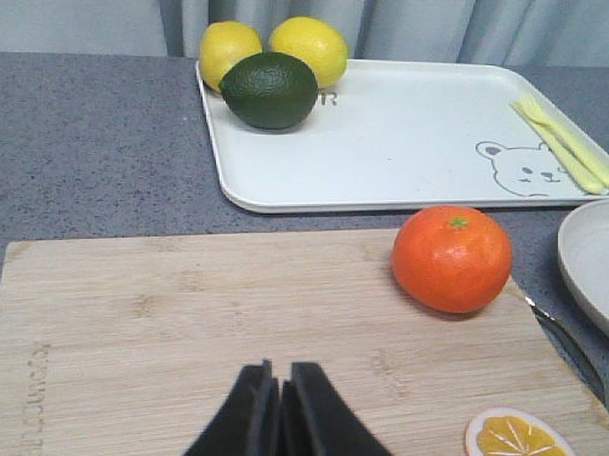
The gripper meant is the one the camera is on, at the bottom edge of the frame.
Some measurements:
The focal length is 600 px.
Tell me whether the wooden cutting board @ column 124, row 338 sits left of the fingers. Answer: Yes
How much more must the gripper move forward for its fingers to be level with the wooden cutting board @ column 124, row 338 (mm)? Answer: 194 millimetres
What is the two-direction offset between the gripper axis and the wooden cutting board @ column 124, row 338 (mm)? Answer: 81 millimetres to the left / 79 millimetres down
